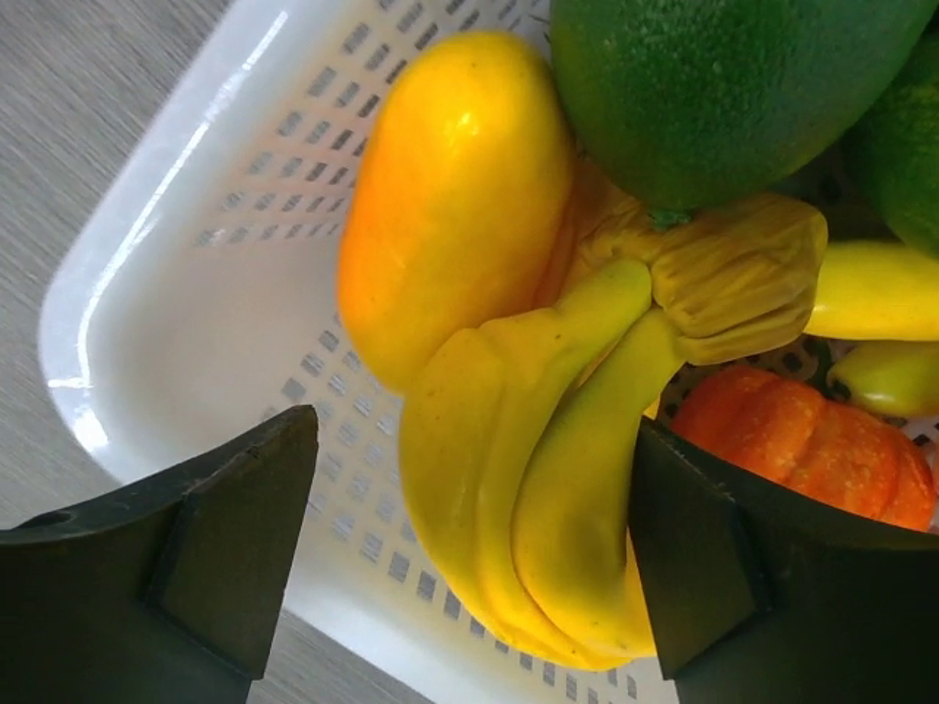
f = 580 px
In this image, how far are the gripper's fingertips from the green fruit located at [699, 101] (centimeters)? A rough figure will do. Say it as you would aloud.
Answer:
nine centimetres
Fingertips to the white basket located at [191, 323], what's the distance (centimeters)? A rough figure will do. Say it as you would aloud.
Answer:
seven centimetres
